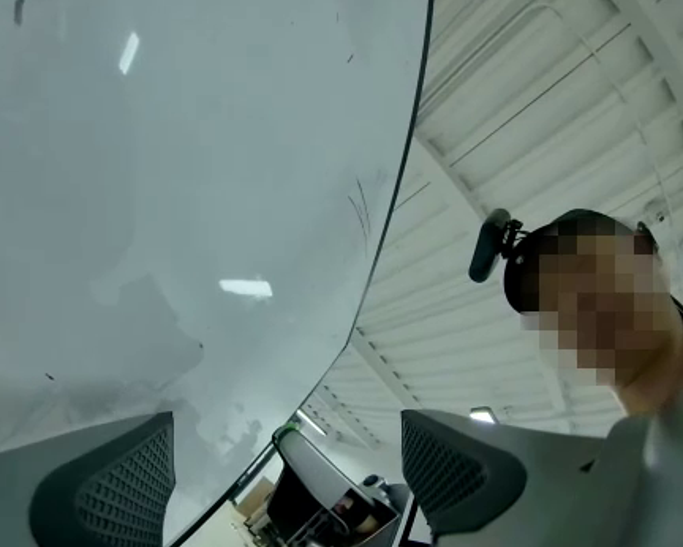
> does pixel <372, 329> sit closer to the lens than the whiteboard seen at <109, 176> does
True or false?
false
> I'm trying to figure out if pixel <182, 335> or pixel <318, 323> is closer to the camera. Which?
pixel <182, 335>
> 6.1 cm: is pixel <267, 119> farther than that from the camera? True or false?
true
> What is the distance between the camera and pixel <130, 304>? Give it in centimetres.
9.2
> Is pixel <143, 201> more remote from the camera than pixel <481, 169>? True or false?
false
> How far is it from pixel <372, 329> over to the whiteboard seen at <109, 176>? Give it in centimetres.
285.9
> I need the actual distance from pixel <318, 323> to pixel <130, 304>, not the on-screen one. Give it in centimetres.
34.6
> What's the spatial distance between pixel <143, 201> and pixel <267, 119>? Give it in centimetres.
9.0
